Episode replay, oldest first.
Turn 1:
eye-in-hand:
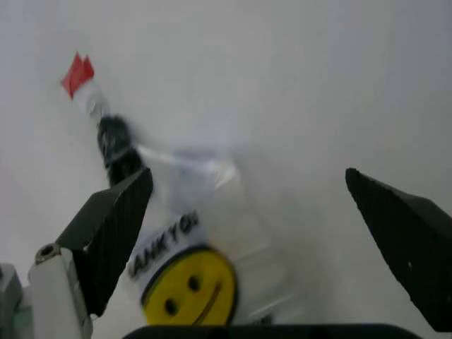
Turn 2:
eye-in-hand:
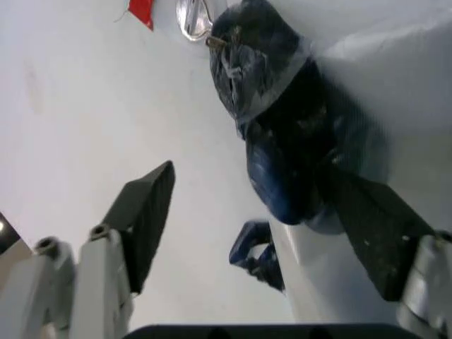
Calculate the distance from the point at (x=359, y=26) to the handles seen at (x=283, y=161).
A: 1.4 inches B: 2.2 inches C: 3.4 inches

B

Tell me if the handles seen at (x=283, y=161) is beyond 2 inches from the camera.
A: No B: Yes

B

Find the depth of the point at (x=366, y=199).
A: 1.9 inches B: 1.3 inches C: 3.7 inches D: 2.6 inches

C

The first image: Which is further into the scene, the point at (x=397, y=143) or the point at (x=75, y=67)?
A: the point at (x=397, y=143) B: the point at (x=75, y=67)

B

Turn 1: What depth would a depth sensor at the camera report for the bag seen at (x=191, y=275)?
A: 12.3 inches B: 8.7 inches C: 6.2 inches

A

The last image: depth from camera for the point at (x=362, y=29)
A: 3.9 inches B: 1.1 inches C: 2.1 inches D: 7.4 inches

A

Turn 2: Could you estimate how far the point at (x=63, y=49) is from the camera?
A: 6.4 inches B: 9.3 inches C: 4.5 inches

B

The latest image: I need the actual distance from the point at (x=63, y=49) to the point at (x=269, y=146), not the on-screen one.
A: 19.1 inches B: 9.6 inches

B

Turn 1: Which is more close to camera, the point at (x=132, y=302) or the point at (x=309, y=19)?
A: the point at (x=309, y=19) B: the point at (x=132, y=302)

A

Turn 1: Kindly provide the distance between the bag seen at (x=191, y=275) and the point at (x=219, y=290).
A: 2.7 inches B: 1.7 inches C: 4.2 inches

B

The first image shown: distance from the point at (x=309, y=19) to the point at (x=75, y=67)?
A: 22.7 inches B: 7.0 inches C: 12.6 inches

C

